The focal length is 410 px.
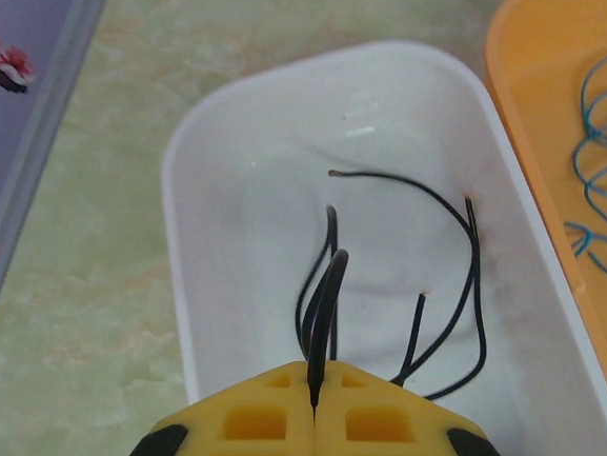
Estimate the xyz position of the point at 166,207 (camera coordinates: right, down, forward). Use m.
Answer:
(-0.066, -0.010, 0.200)

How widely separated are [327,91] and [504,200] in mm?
108

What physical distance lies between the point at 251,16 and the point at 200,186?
15.7 cm

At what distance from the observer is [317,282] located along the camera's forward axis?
9.57 inches

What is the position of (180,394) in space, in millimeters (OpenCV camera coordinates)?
(-71, 96, 240)

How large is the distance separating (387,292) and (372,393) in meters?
0.165

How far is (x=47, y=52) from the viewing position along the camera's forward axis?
372 millimetres

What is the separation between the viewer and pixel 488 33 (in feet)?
0.659

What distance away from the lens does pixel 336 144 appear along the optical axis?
261mm

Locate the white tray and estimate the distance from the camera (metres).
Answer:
[326,103], 0.236 metres

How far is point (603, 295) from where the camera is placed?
217 mm

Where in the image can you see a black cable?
(325, 293)

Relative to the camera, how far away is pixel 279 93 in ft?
0.728

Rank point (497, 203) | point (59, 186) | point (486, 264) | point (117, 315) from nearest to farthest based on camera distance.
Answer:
point (497, 203)
point (486, 264)
point (117, 315)
point (59, 186)

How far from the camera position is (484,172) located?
20.3cm

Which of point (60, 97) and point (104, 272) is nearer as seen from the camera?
point (104, 272)

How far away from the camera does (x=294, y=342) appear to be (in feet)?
0.772

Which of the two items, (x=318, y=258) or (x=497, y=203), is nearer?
(x=497, y=203)
